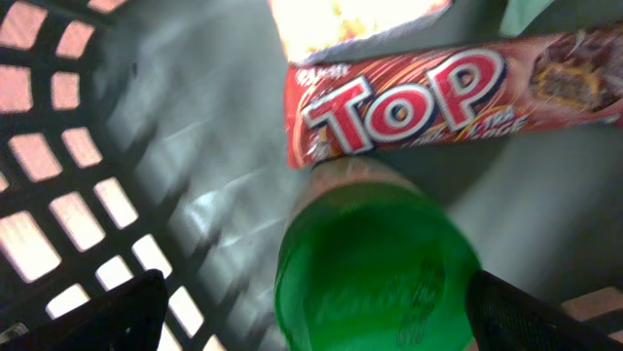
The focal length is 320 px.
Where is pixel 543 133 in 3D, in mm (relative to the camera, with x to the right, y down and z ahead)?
(117, -22, 159)

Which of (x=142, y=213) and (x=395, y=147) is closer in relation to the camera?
(x=395, y=147)

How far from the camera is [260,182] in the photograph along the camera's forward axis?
179 millimetres

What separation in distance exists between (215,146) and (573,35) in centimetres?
17.8

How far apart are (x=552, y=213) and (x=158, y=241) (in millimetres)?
221

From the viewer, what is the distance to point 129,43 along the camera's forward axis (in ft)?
0.52

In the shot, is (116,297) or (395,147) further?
(395,147)

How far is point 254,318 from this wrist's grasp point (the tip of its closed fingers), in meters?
0.12

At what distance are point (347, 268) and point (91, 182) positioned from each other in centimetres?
15.0

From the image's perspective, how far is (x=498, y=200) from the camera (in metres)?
0.17

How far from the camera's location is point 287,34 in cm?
13.5

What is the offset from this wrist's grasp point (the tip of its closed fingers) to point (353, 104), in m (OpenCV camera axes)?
(0.020, -0.067, 0.053)

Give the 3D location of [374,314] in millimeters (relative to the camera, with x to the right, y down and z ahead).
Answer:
(17, 39, 88)

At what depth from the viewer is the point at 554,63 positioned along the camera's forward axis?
138 millimetres

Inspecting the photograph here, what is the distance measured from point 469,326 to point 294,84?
119 mm

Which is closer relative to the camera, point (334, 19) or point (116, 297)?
point (116, 297)

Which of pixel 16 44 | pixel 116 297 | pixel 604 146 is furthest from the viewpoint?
pixel 604 146

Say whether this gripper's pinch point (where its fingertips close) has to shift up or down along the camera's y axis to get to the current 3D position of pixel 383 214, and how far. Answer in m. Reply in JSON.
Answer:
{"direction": "up", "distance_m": 0.023}

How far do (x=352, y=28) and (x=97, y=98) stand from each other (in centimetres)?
13.9

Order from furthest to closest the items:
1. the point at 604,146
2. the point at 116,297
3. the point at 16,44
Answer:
the point at 604,146 → the point at 16,44 → the point at 116,297

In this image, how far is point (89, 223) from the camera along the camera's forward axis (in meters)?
0.16

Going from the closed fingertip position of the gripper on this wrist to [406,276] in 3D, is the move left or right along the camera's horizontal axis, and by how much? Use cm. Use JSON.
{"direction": "right", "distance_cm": 2.7}

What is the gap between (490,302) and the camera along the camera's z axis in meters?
0.08

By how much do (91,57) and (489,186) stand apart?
8.36 inches

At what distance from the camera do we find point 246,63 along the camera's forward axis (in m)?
0.16

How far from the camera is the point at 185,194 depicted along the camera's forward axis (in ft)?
0.60

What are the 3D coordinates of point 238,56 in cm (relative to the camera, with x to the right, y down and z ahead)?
(-3.9, -6.2, 16.3)
